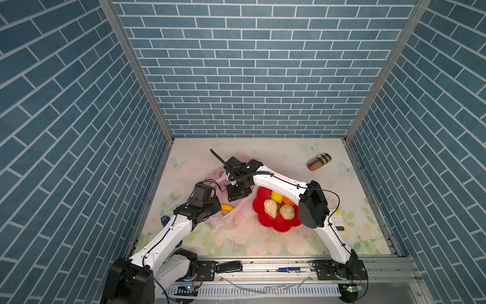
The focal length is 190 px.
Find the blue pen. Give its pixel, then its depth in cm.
(295, 269), 74.6 cm
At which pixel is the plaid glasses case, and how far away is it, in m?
(323, 158), 1.092 m
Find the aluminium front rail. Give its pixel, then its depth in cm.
(220, 281), 73.4 cm
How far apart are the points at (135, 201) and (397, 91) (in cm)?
133.6
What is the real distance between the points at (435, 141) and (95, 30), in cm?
129.7
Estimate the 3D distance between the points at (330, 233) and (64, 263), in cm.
81.5
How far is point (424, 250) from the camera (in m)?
0.726
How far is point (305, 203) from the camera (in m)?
0.530
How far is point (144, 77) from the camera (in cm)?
93.2
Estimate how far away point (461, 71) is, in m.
0.591
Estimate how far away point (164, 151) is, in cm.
121.4
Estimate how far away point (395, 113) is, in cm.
86.5
